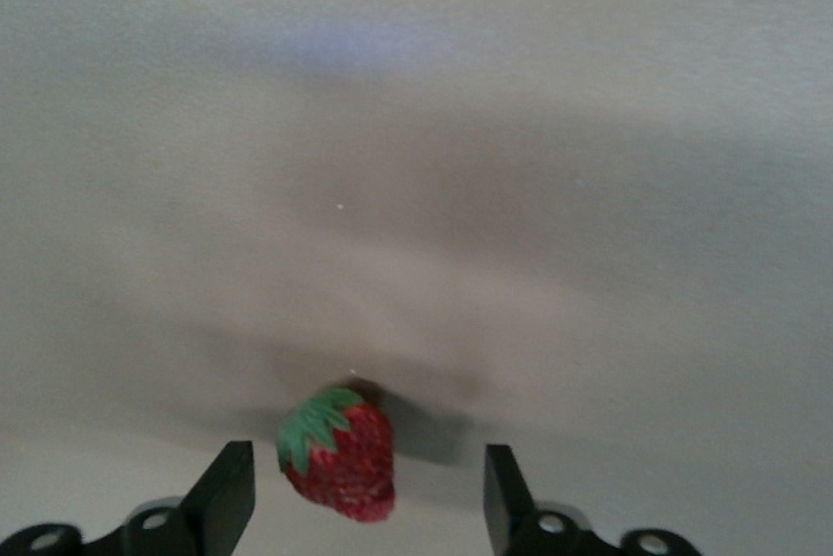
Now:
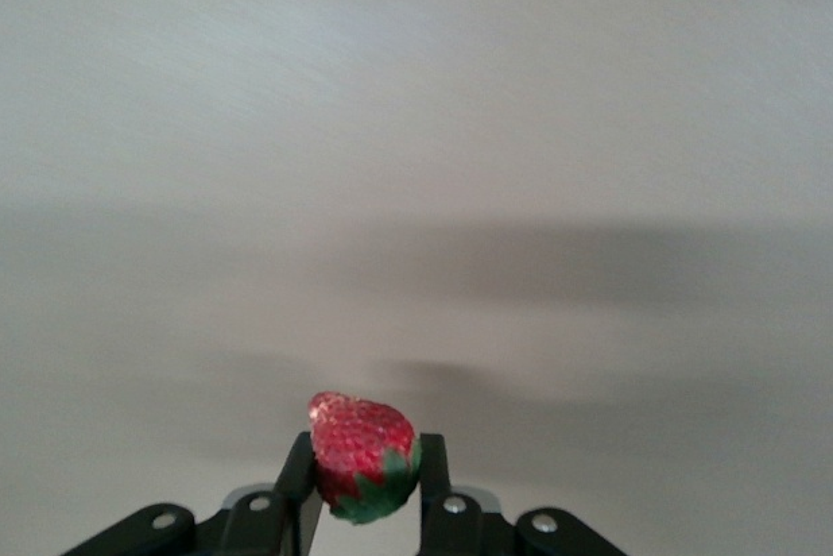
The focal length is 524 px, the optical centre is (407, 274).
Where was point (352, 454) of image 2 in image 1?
moved
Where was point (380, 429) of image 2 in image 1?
moved
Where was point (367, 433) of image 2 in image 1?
moved
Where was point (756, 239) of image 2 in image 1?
[54, 287]
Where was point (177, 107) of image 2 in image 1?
out of view
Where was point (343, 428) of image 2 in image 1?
moved
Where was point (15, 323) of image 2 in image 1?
out of view
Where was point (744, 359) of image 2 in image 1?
[70, 410]
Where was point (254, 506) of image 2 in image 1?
on the gripper
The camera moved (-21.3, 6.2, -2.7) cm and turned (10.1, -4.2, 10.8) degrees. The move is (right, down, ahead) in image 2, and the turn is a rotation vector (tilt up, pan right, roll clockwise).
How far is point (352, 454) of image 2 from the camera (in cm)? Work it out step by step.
Same point in image 1: it moved, so can't triangulate
Estimated depth ≈ 13.4 cm
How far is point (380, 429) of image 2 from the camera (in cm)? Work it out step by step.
Same point in image 1: it moved, so can't triangulate
Estimated depth ≈ 13.8 cm
